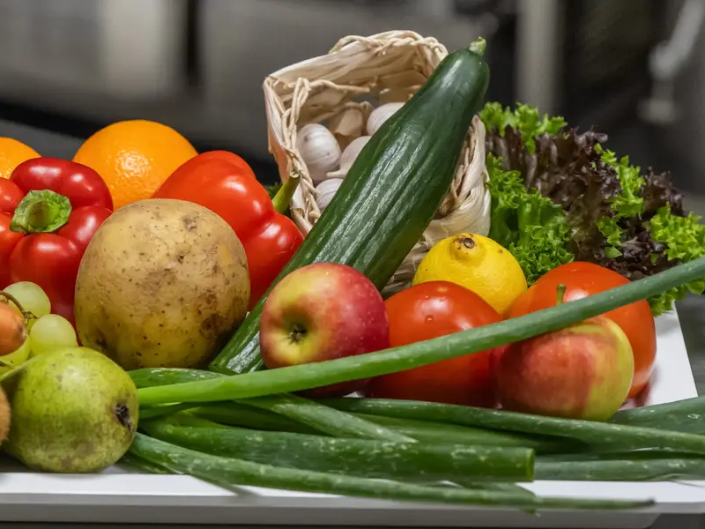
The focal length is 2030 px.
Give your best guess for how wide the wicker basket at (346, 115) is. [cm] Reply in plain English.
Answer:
It measures about 12.5 cm.
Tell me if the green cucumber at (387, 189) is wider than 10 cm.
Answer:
no
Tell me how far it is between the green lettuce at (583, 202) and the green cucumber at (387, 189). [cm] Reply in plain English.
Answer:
Looks like 12.4 cm.
